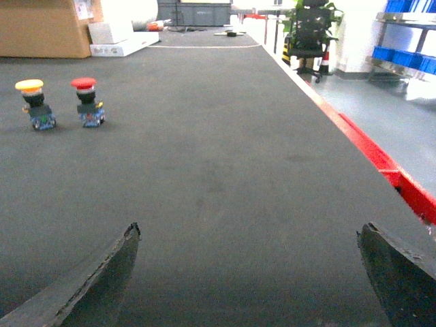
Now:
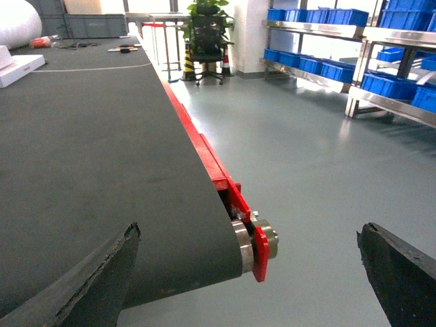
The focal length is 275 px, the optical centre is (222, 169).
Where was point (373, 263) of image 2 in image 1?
on the gripper
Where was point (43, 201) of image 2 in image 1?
[161, 162]
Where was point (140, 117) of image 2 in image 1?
[259, 90]
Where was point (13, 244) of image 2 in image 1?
[127, 205]
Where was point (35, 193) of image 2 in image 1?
[151, 151]
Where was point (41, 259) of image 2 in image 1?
[160, 232]
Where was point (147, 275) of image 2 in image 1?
[307, 293]
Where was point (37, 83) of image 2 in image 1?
[151, 54]
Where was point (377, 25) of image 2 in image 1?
out of view
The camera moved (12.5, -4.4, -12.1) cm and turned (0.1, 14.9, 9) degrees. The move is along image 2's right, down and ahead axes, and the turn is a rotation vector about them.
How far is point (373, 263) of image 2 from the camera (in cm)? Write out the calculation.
In image 1: it moves with the camera, so can't triangulate
Depth ~ 9.1 cm
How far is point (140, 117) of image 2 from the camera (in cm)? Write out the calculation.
In image 1: (259, 90)
Lens distortion: small
With the camera's turn undone = (259, 90) rotated by (-0.1, -14.9, -9) degrees = (174, 91)
Shift in x = 174 - 140 = 34 px
Pixels from centre = 174 - 222 = -48 px
Depth = (focal length * move right - pixels from centre * move ahead) / shift = (275 * 12.5 - (-48) * (-12.1)) / 34 = (3437.5 - 580.8) / 34 = 2856.7 / 34 = 84.0 cm
